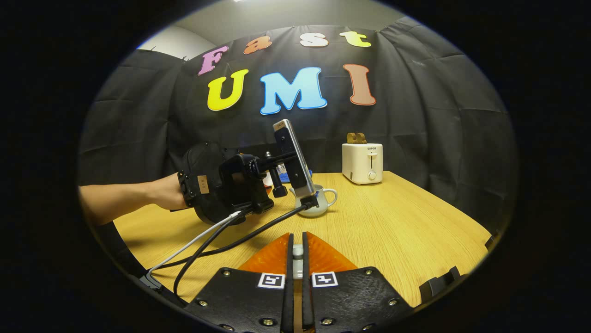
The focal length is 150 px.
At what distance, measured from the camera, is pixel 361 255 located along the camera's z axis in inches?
6.70

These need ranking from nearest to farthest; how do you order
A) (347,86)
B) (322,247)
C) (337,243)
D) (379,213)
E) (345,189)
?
(322,247) < (337,243) < (379,213) < (345,189) < (347,86)

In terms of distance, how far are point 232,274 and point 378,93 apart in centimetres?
90.6

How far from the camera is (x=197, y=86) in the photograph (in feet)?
2.183

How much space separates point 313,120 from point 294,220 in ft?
1.832

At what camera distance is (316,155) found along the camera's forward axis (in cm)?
72.3

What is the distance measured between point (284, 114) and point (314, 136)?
0.658 ft

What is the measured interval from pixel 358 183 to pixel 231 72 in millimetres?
988

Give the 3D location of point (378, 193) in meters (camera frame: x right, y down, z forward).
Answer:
(0.260, 0.082, 0.411)

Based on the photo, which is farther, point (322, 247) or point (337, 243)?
point (337, 243)

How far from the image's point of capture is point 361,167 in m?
0.487

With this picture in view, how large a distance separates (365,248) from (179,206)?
0.978 feet

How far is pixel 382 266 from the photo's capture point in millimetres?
135

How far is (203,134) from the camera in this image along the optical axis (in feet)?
2.373

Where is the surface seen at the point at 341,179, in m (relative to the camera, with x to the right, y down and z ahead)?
(0.191, 0.046, 0.602)

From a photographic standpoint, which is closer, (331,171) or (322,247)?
(322,247)

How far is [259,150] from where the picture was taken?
0.752 meters

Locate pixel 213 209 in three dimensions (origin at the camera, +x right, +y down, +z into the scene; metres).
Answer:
(-0.104, 0.056, 0.159)

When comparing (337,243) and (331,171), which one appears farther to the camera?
(331,171)

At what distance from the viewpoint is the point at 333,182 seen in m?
0.565

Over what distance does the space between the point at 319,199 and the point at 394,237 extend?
183mm

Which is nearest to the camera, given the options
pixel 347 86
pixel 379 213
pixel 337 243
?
pixel 337 243

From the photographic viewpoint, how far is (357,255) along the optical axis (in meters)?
0.171
